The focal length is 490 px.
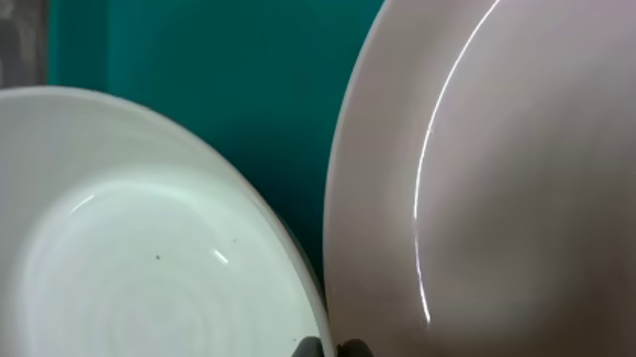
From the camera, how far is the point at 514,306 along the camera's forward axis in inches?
4.12

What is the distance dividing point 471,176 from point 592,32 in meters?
0.039

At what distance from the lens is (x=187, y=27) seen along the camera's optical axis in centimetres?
16.9

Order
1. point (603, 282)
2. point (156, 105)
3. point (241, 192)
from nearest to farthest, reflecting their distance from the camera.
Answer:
point (603, 282) < point (241, 192) < point (156, 105)

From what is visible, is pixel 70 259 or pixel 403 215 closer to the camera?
pixel 403 215

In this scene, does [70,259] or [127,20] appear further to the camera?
[127,20]

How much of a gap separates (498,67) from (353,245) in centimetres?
5.2

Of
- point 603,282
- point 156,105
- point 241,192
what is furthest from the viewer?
point 156,105

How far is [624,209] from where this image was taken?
0.320 feet

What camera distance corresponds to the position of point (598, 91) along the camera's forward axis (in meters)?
0.101

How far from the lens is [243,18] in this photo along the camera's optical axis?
0.157 m

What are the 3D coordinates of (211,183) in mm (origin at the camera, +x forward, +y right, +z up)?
(128, -28, -1)

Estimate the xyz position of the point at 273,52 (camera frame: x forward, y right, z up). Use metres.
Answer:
(0.149, -0.013, 0.038)

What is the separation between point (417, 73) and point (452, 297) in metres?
0.052

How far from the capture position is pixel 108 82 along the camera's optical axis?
0.187m

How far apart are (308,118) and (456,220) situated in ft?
0.171

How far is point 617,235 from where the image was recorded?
0.098m

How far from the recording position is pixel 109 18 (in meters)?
0.191

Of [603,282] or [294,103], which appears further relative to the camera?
[294,103]

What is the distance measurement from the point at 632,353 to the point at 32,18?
9.08 inches

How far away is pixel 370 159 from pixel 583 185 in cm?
4.6

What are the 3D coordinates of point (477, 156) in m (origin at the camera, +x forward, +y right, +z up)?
(0.111, 0.036, 0.005)

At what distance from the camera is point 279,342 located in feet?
0.398
